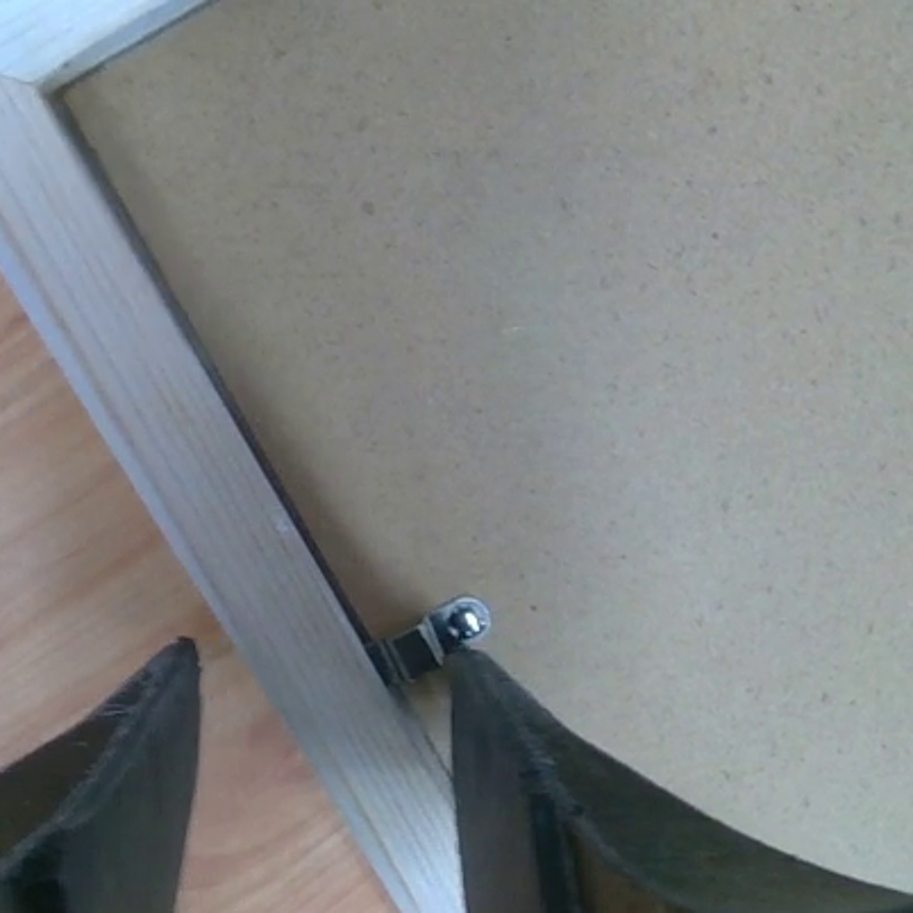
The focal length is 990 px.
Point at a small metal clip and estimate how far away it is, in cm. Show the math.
Pixel: (453, 625)
Opposite edges: (378, 669), (490, 609)
Size in pixels = √((490 − 378)² + (669 − 609)²) = 127 px
True size ≈ 2.0 cm
Distance from the camera = focal length × true size ÷ size in pixels = 990 × 2.0 ÷ 127 = 15.6 cm
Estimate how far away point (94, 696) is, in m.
0.16
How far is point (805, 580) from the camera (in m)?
0.15
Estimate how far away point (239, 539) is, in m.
0.15
